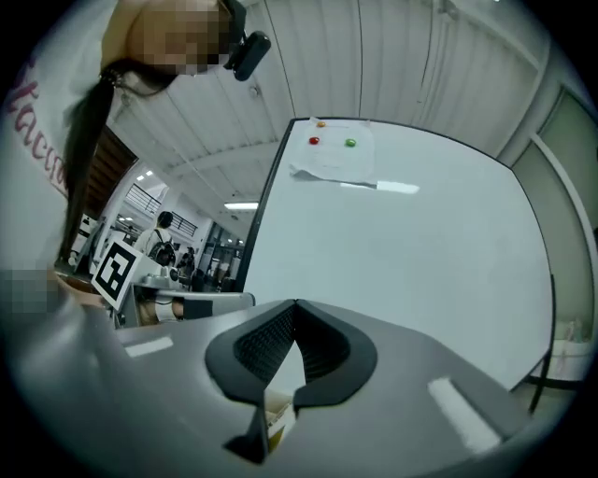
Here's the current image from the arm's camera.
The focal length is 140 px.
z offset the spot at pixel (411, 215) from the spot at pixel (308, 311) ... 11.3 cm
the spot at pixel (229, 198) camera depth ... 245.6 cm
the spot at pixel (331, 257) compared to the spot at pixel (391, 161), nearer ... the spot at pixel (331, 257)
